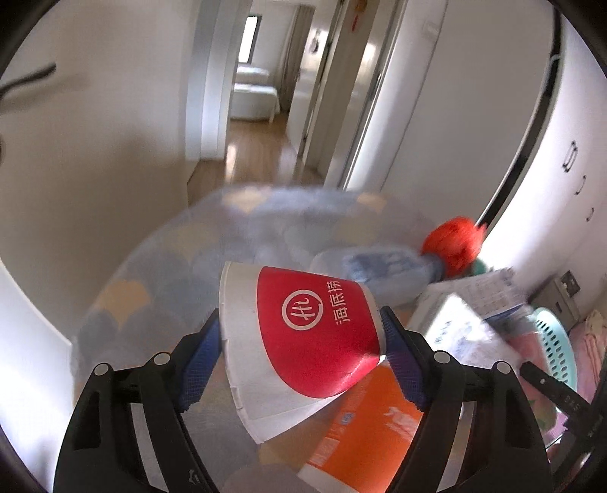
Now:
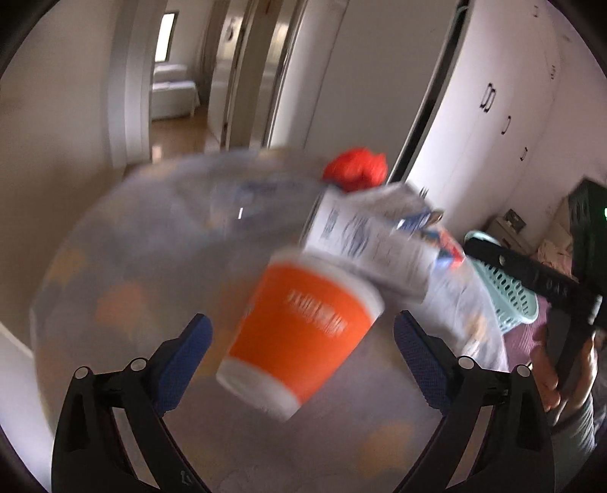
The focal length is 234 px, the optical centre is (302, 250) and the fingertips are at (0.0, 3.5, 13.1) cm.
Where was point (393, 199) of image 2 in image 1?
[492, 289]
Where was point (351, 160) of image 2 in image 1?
[455, 232]
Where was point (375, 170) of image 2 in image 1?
[475, 244]
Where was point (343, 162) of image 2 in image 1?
[447, 234]
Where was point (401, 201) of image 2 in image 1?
[499, 292]
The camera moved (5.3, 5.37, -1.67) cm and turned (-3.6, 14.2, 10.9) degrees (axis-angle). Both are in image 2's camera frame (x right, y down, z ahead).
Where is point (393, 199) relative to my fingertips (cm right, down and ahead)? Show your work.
In image 1: (492, 289)
Lens distortion: too large to triangulate
Depth by eye ≈ 26.7 cm
Right of the camera ≈ 11.1 cm
Down from the camera ≈ -6.3 cm
From the fingertips = (right, down, depth) − fingertips = (11.1, -6.3, 26.7) − (0.0, 3.5, 13.1) = (11.1, -9.8, 13.6) cm
If I closed now, would that point be between the fingertips? no
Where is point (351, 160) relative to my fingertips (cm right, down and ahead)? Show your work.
In image 1: (455, 232)
Lens distortion: large, but it has little effect on this depth
With the camera's turn undone = (455, 232) rotated by (3.6, -14.2, -10.9) degrees = (377, 199)
Shift in y = 199 − 160 = 39 px
Pixels from centre = 199 − 250 = -51 px
Depth = (focal length × move down − pixels from centre × move ahead) ÷ shift = (234 × 5.37 − (-51) × (-1.67)) ÷ 39 = (1256.58 − 85.17) ÷ 39 = 1171.41 ÷ 39 = 30.0 cm
Right of the camera ≈ 6.8 cm
Down from the camera ≈ -12.4 cm
From the fingertips = (right, down, depth) − fingertips = (6.8, -12.4, 30.0) − (0.0, 3.5, 13.1) = (6.8, -15.9, 16.9) cm
If I closed now, would that point be between the fingertips? no
